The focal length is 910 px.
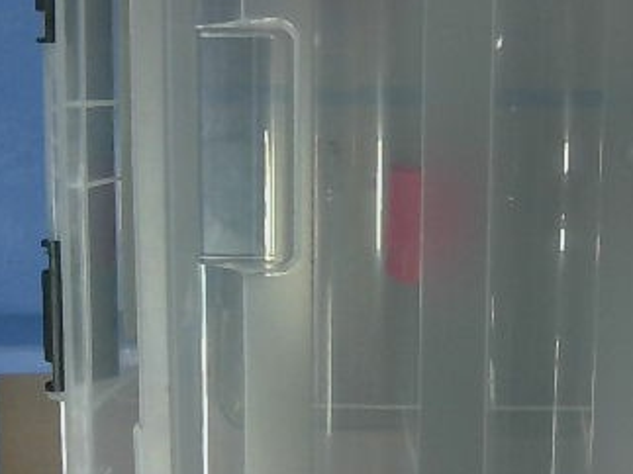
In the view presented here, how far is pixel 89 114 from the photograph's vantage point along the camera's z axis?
0.307m

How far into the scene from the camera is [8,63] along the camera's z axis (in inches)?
18.77

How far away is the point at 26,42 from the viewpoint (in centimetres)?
47.4

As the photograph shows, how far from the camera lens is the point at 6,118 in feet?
1.580
